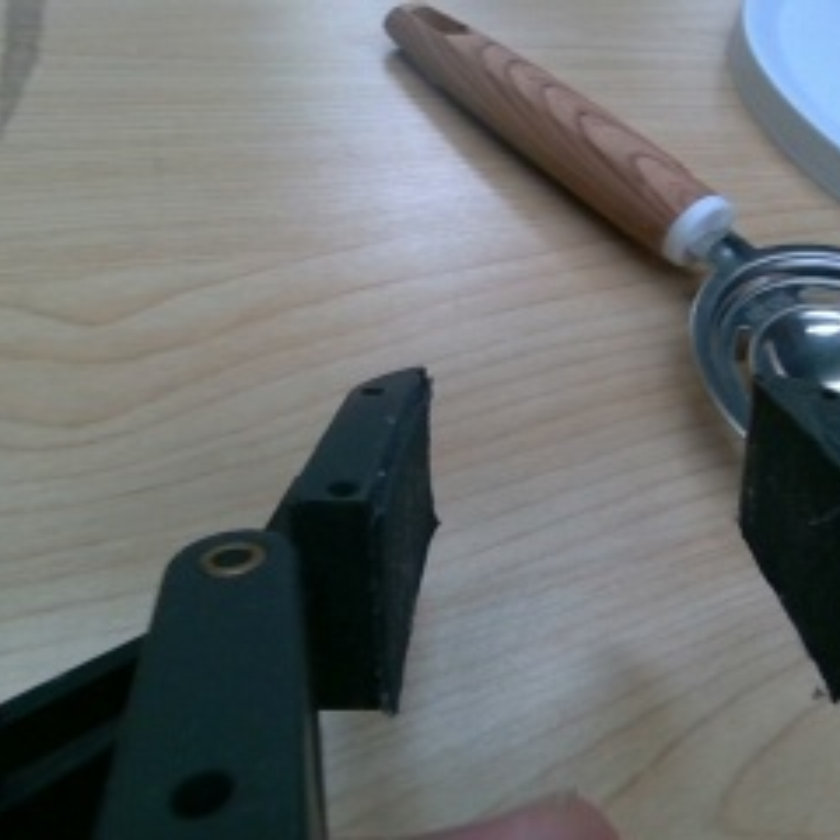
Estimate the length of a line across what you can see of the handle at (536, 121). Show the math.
Real span ≈ 1.9 cm
Edges: (515, 150), (564, 85)
Span in the image = sqrt((564 - 515)^2 + (150 - 85)^2) = 81 px
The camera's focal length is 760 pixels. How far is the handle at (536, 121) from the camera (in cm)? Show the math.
Distance from the camera = focal length * real span / span in the image = 760 * 1.9 / 81 = 17.8 cm
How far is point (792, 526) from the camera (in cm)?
9.0
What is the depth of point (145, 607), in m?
0.12
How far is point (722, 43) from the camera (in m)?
0.26
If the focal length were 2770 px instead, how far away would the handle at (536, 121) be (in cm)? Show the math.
Distance from the camera = focal length * real span / span in the image = 2770 * 1.9 / 81 = 65.0 cm
